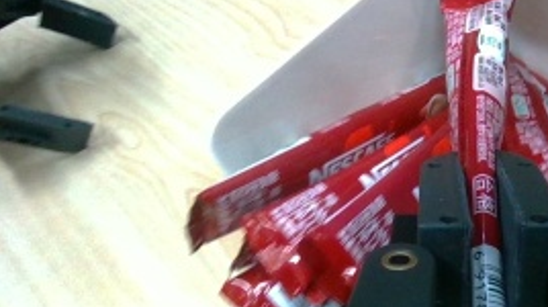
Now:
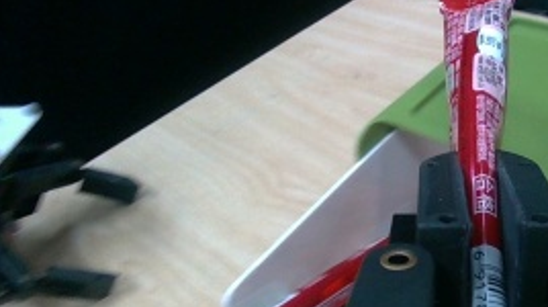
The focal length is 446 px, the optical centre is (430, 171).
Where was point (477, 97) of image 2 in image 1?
moved
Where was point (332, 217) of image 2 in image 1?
[365, 35]
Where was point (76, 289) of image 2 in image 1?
[42, 135]
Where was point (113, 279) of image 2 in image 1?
[89, 129]
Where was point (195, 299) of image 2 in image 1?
[187, 158]
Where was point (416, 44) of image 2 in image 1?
out of view
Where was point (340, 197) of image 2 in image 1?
[377, 6]
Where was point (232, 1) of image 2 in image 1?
out of view
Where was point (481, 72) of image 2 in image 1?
moved
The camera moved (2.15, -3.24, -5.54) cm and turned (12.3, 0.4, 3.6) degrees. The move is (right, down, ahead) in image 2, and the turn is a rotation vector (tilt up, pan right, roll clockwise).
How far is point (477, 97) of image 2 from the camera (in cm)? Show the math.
Match in image 1: it moved, so can't triangulate
Estimated depth: about 11.9 cm
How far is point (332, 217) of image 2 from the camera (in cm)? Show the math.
Match in image 1: (365, 35)
Lens distortion: small
Corrected for the turn = (365, 35) rotated by (-12.3, -0.4, -3.6) degrees = (359, 139)
Parallax in y = 139 - 217 = -78 px
Pixels from centre = 139 - 171 = -32 px
Depth = (focal length * move down - pixels from centre * move ahead) / parallax = (446 * (-3.24) - (-32) * (-5.54)) / (-78) = (-1445.04 - 177.28) / (-78) = -1622.32 / (-78) = 20.8 cm
